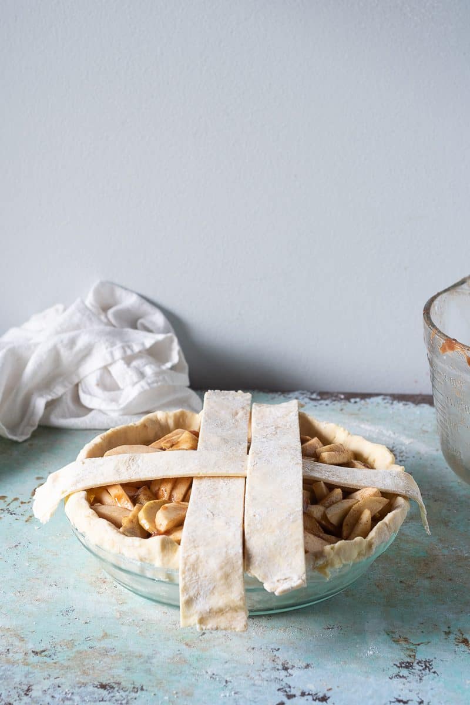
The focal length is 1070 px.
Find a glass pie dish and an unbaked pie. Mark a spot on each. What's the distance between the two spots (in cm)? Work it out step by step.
Glass pie dish: at (257, 593), depth: about 74.5 cm
Unbaked pie: at (234, 499), depth: about 76.7 cm
Gap across the image: about 6.4 cm
Depth gap = 76.7 - 74.5 = 2.2 cm
Distance = sqrt(gap across the image^2 + depth gap^2) = sqrt(6.4^2 + 2.2^2) = 6.8 cm
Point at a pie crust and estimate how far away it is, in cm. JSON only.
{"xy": [172, 550], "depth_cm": 73.1}
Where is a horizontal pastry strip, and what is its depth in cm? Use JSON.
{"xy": [201, 467], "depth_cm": 79.7}
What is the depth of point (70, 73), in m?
1.040
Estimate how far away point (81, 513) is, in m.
0.776
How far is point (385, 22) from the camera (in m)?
0.994
